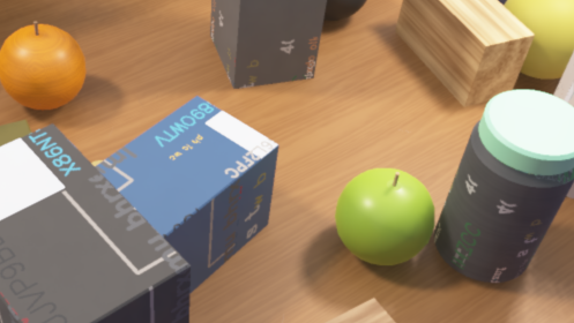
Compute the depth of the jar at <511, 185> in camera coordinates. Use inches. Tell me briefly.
About 17.1 in.
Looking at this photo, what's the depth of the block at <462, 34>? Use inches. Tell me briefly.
Roughly 23.7 in.
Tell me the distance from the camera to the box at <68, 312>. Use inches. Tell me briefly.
About 10.3 in from the camera.
